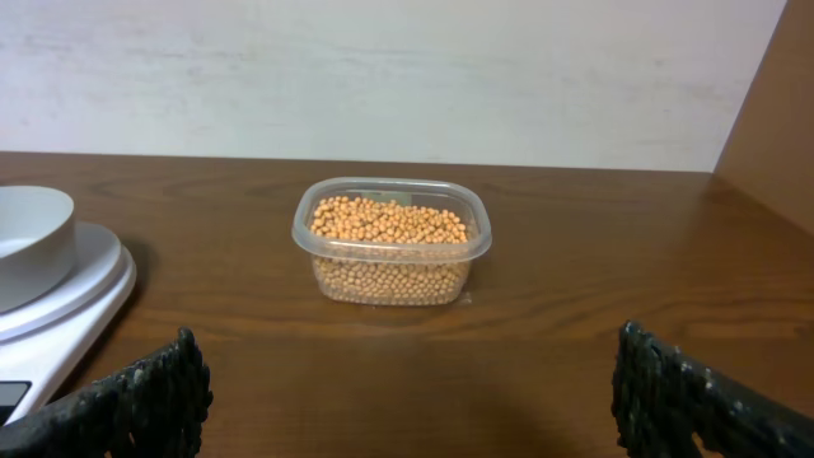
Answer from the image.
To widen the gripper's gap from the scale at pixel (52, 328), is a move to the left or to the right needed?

Right

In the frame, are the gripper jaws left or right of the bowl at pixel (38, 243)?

Right

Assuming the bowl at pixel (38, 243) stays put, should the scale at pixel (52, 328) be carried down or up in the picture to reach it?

Up

